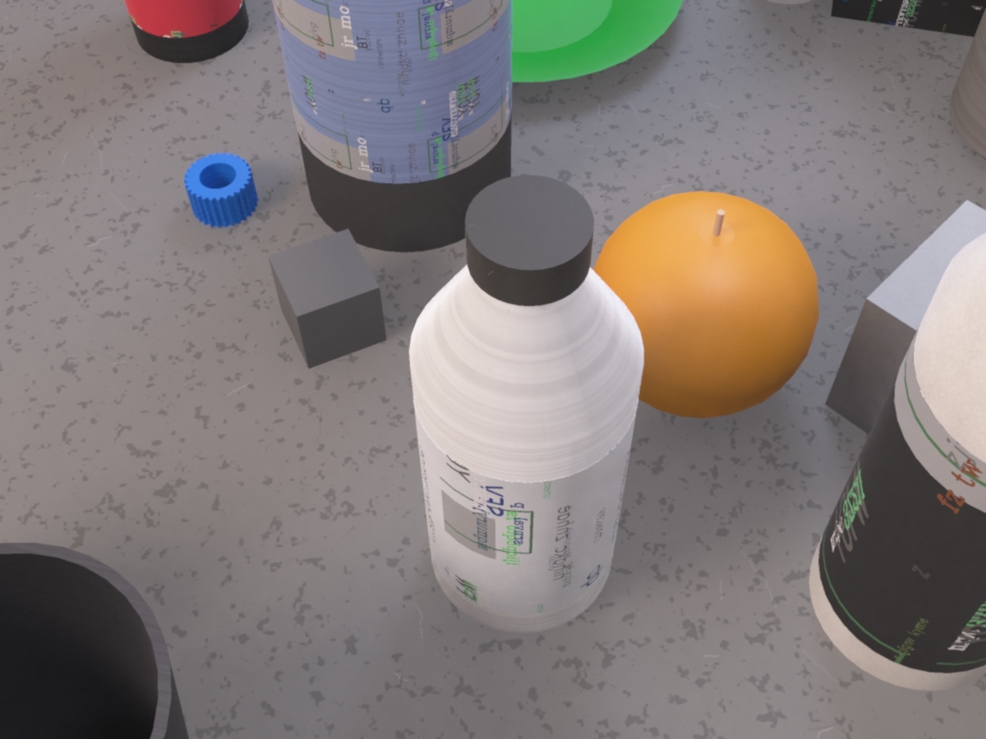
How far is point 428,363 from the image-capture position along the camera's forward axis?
0.996 feet

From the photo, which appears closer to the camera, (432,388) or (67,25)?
(432,388)

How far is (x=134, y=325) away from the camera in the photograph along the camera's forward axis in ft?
1.529

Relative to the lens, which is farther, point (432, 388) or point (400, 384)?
point (400, 384)

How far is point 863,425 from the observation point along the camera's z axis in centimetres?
43.3

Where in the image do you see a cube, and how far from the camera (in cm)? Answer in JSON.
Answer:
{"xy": [329, 297], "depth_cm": 43.2}

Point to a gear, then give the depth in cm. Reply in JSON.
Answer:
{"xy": [221, 190], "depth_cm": 48.6}

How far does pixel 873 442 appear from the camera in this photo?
0.329 meters

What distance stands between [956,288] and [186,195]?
338 mm

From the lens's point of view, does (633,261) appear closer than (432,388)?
No

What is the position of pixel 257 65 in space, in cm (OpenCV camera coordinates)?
(-11.1, -14.4, 55.7)

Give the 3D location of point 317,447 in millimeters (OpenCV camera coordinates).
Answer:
(-64, 29, 432)

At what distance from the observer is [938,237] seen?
0.406 meters

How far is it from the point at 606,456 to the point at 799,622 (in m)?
0.120

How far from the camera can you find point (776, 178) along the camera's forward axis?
20.10 inches

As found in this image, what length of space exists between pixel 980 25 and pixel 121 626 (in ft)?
1.352

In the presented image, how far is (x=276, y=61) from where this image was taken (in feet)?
1.831

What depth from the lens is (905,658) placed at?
1.187 feet

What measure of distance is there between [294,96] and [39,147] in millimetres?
147
